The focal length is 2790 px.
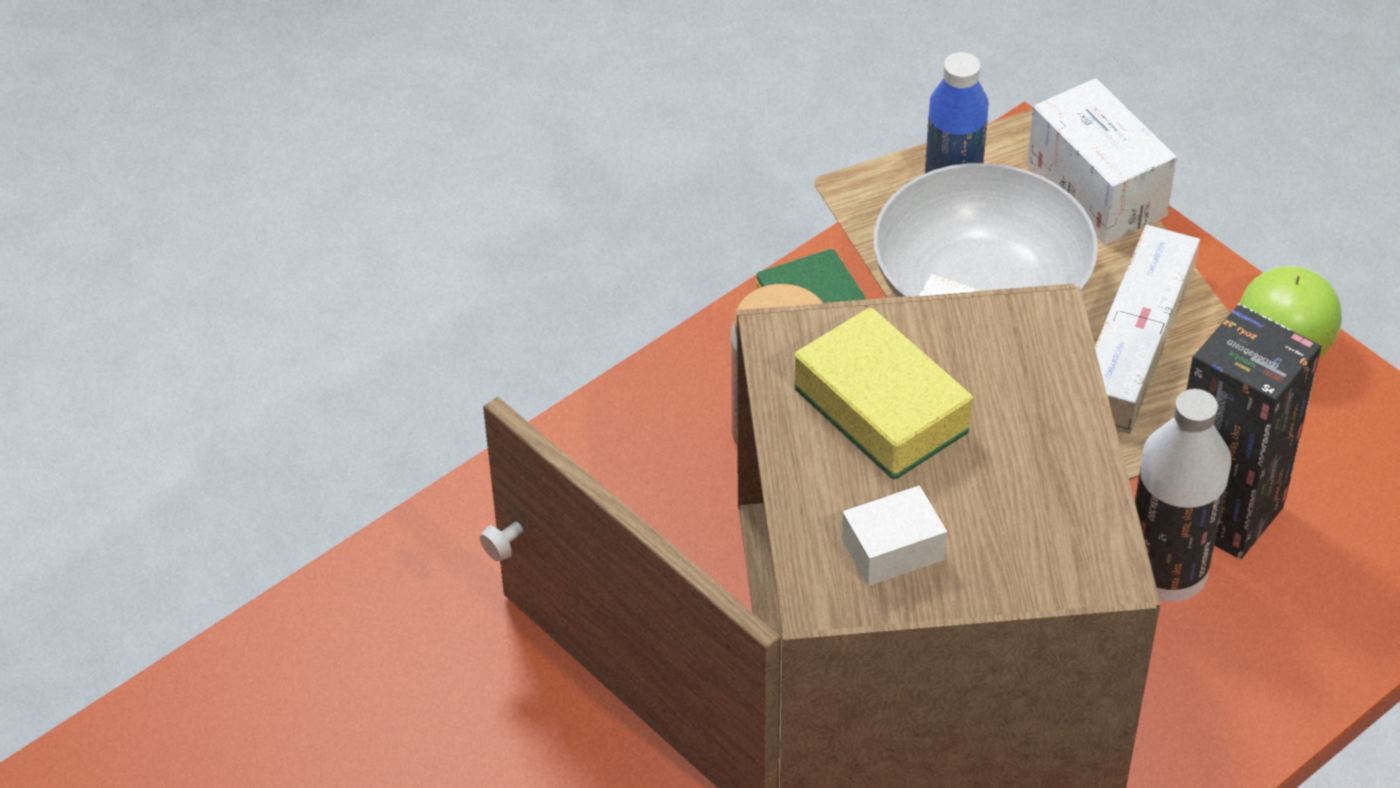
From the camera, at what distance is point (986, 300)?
2.05 meters

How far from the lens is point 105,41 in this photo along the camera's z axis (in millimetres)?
3994

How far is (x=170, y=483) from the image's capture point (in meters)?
3.46

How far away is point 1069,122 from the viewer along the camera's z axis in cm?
239.5

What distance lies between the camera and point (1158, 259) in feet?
7.65

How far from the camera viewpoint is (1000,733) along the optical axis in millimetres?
1958

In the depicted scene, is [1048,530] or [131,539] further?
[131,539]

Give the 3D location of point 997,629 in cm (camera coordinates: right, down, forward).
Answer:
(19.9, 15.8, 186.3)

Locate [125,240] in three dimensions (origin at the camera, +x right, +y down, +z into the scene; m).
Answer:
(-0.770, -0.206, 3.732)

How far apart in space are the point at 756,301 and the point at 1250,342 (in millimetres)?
381

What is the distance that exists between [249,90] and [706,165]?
26.09 inches

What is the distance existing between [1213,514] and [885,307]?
0.29 metres

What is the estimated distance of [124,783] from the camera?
2054 millimetres

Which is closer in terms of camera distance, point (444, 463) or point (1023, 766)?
point (1023, 766)

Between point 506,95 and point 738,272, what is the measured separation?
473mm

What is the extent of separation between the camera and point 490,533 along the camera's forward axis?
6.694 ft

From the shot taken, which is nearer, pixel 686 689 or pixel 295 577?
pixel 686 689
